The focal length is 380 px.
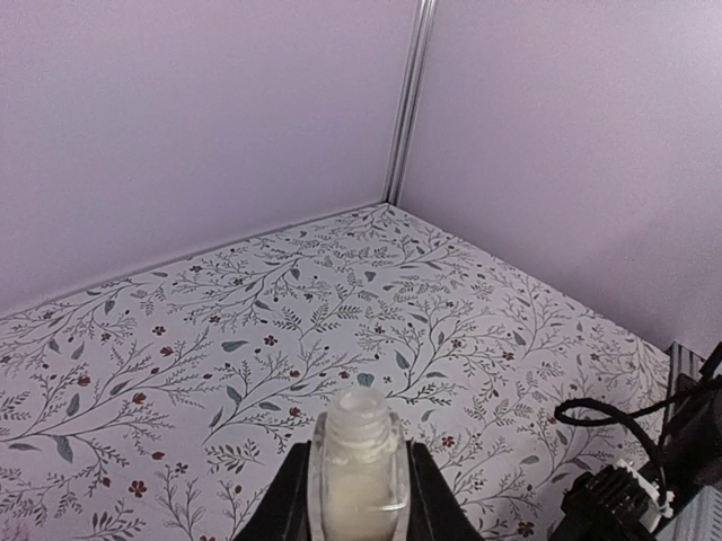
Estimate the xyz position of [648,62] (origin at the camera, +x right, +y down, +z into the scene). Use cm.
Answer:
(50.3, -35.1, 46.9)

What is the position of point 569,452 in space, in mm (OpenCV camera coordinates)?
(238, 211, 353)

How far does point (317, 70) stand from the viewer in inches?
24.74

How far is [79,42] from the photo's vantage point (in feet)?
1.095

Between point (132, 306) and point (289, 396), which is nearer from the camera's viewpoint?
point (289, 396)

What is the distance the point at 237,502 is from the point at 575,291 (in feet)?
2.312

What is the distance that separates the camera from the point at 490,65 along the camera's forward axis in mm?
683

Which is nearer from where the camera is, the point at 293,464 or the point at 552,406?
the point at 293,464

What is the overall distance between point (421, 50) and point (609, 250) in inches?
22.99

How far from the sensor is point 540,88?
62.8 centimetres

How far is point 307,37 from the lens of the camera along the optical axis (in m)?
0.578

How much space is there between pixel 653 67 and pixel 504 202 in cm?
41.4

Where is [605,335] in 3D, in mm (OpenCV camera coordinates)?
(425, 120, 560)

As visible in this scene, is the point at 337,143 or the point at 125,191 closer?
the point at 125,191

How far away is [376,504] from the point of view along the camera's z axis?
0.218ft

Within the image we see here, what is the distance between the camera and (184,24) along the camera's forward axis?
424 millimetres

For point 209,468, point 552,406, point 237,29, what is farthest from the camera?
point 237,29

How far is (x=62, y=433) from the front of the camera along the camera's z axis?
276mm

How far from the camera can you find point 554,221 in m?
0.692

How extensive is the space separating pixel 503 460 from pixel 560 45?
691 mm

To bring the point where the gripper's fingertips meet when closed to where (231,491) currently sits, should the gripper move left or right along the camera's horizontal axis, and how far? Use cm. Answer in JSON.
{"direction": "left", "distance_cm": 10.8}

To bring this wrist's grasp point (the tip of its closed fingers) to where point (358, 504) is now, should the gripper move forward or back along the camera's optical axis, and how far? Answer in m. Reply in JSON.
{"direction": "back", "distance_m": 0.029}

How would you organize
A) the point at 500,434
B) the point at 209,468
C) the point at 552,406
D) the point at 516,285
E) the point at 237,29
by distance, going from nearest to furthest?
the point at 209,468
the point at 500,434
the point at 552,406
the point at 237,29
the point at 516,285

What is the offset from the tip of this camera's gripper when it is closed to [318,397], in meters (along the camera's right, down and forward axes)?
(-0.041, 0.088, 0.296)

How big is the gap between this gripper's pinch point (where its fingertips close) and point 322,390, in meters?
0.319

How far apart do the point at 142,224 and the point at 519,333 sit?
0.592 m

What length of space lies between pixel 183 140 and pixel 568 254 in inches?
28.34
